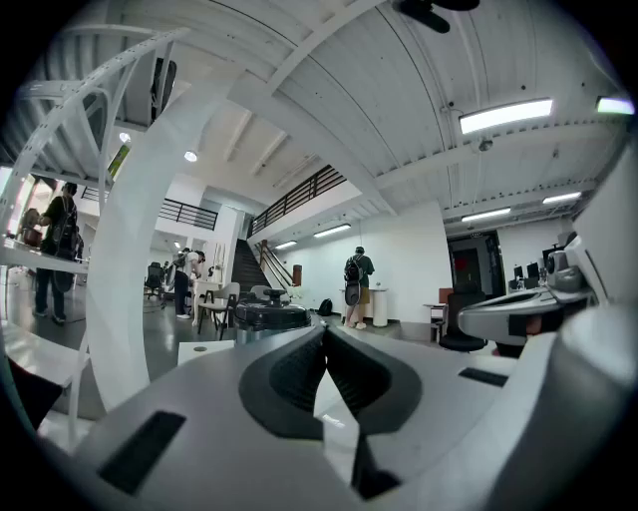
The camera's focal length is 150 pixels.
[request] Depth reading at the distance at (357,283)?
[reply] 9.0 ft
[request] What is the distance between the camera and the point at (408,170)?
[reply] 6.4 ft
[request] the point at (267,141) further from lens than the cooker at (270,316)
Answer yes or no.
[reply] Yes
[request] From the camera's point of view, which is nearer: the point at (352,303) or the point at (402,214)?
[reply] The point at (352,303)
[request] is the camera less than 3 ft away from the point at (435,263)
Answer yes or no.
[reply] No
